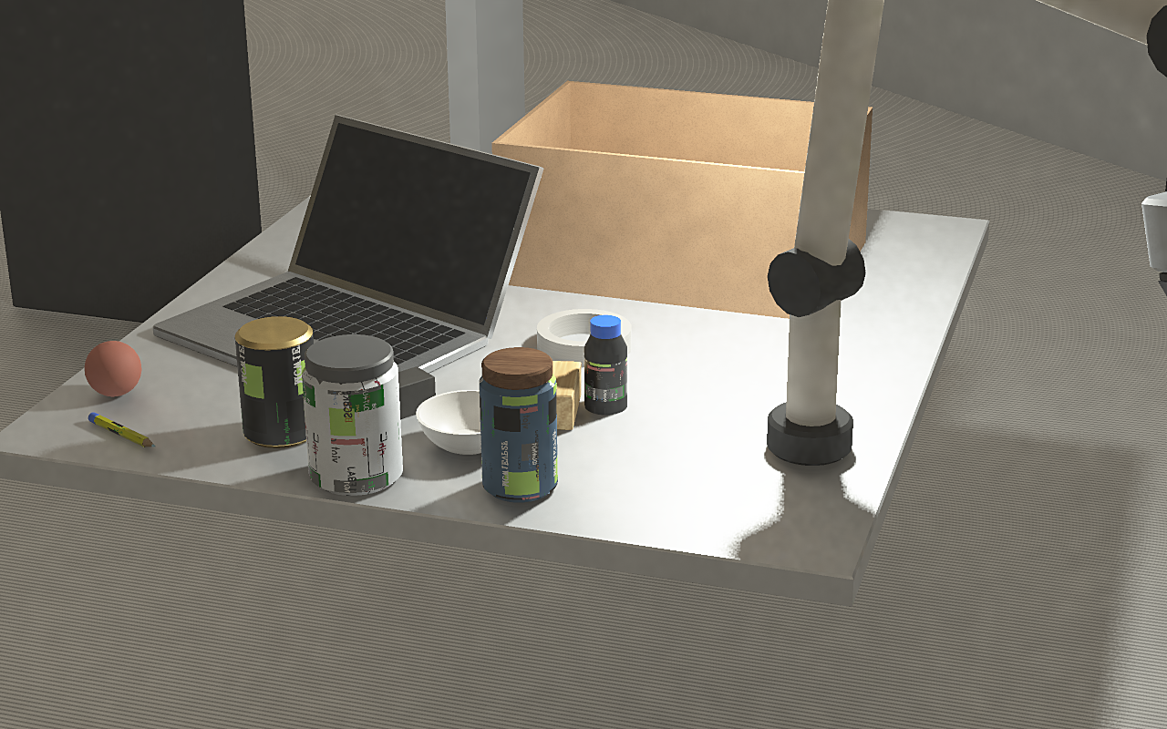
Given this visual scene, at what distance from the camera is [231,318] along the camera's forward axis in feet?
7.223

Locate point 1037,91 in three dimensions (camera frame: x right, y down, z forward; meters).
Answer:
(1.076, -0.648, 4.768)

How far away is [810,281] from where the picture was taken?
181.6 cm

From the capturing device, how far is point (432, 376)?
2000 mm

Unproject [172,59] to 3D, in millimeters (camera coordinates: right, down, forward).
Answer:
(-729, -542, 3568)

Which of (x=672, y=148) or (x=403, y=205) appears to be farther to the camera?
(x=672, y=148)

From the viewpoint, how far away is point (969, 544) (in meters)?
3.013

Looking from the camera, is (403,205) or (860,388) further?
(403,205)

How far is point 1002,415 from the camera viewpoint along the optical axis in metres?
3.420

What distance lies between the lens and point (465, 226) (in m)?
2.191

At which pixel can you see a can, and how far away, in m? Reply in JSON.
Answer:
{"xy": [273, 380], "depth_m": 1.903}

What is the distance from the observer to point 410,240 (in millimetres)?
2232

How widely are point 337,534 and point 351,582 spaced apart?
0.490 feet

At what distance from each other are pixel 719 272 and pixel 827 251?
0.412 meters

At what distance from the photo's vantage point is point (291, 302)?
7.360 feet

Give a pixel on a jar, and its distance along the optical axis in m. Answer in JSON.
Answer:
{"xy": [352, 415], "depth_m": 1.806}

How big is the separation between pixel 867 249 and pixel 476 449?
0.712 meters

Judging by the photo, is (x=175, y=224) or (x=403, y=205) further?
(x=175, y=224)

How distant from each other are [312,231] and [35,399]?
1.370 m
